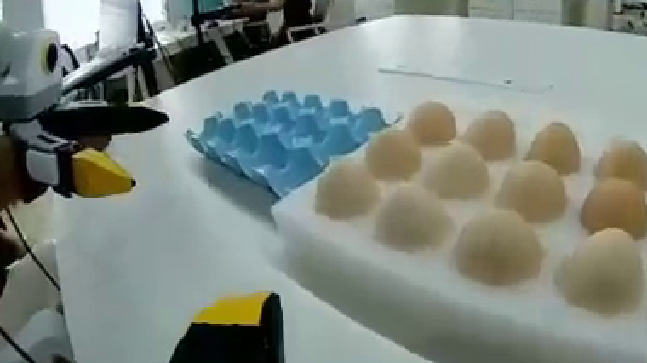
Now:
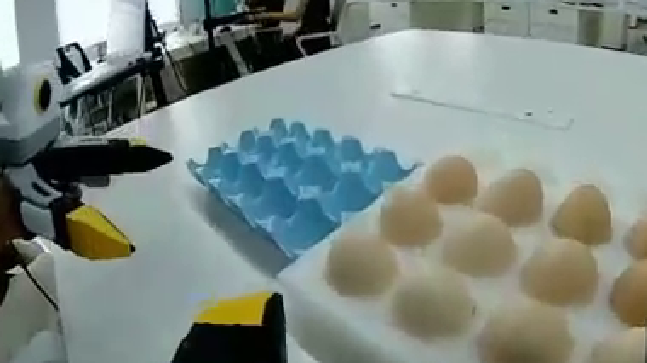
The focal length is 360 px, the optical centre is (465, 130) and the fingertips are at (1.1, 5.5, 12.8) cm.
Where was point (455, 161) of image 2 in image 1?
[434, 107]
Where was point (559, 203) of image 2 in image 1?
[531, 141]
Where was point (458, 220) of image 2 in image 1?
[437, 156]
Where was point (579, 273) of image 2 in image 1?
[548, 193]
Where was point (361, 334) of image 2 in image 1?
[347, 250]
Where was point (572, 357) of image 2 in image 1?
[544, 264]
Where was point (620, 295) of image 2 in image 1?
[589, 213]
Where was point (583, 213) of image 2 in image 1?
[553, 149]
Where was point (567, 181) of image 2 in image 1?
[539, 123]
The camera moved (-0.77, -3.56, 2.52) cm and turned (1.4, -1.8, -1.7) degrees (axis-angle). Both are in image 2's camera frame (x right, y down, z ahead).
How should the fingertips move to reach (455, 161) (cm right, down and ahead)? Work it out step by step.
In image 1: (434, 107)
Lens distortion: small
With the camera's turn undone = (434, 107) rotated by (-1.4, 1.8, 1.7) degrees = (446, 115)
Shift in y = 115 - 161 = -46 px
Pixels from centre = 115 - 130 = -15 px
Depth = (focal length * move down - pixels from centre * move ahead) / shift = (360 * (-3.56) - (-15) * 2.52) / (-46) = (-1281.6 - (-37.8)) / (-46) = -1243.8 / (-46) = 27.0 cm
Right of the camera = (x - centre x) * depth / focal length = (455 - 465) * 27.0 / 360 = -0.8 cm
Down from the camera = (y - centre y) * depth / focal length = (161 - 130) * 27.0 / 360 = 2.3 cm
From the fingertips = (right, down, depth) - fingertips = (-0.8, 2.3, 27.0) - (1.1, 5.5, 12.8) = (-1.9, -3.2, 14.2) cm
Between the fingers? no
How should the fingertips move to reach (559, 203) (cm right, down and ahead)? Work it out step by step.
In image 1: (531, 141)
Lens distortion: small
With the camera's turn undone = (531, 141) rotated by (-1.4, 1.8, 1.7) degrees = (542, 152)
Shift in y = 152 - 203 = -51 px
Pixels from centre = 152 - 130 = 22 px
Depth = (focal length * move down - pixels from centre * move ahead) / shift = (360 * (-3.56) - 22 * 2.52) / (-51) = (-1281.6 - 55.44) / (-51) = -1337.04 / (-51) = 26.2 cm
Right of the camera: about 7.1 cm
Down from the camera: about 5.6 cm
From the fingertips = (right, down, depth) - fingertips = (7.1, 5.6, 26.2) - (1.1, 5.5, 12.8) = (6.0, 0.1, 13.4) cm
Between the fingers? no
